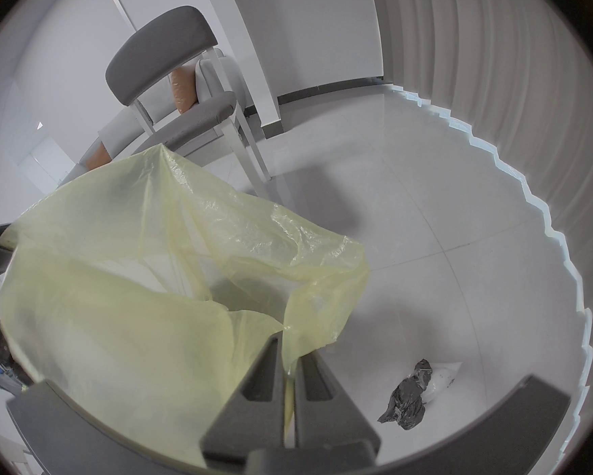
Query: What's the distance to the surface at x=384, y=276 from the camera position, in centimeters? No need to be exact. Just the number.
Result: 47
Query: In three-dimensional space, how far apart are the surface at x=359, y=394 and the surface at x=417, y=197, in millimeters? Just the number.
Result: 651
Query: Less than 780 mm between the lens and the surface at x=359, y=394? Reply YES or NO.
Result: YES
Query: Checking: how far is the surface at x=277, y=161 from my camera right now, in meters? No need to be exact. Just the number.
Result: 0.91
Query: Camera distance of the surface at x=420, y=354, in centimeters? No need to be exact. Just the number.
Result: 33
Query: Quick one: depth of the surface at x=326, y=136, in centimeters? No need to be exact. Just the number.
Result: 95
